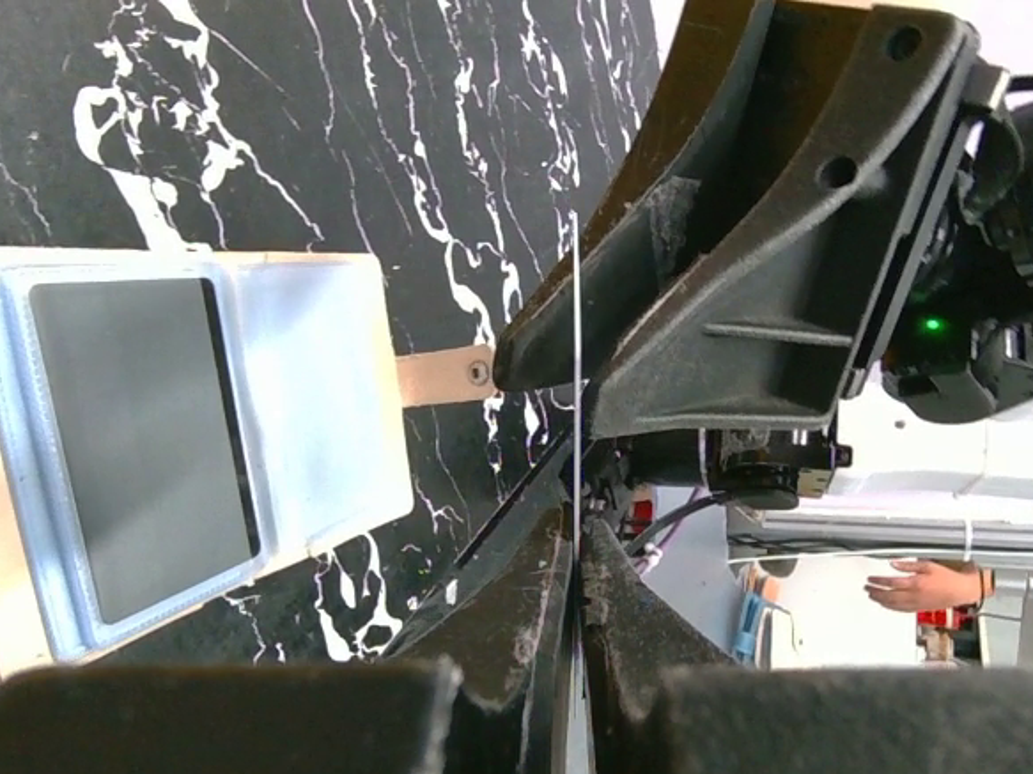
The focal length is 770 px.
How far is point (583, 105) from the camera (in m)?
0.497
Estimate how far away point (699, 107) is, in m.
0.189
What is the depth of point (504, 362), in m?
0.171
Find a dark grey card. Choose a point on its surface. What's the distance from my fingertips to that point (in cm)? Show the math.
Where the fingertips would meet: pixel (572, 524), depth ≈ 14.9 cm
Dark grey card: pixel (132, 353), depth ≈ 19.9 cm
Forward = object depth − fingertip depth = 19.9 − 14.9 = 5.0 cm
Right of the fingertips ≈ -11.6 cm
Down from the fingertips ≈ -3.8 cm
Total distance = √(forward² + right² + down²) = √(5.0² + (-11.6)² + (-3.8)²) = 13.2 cm
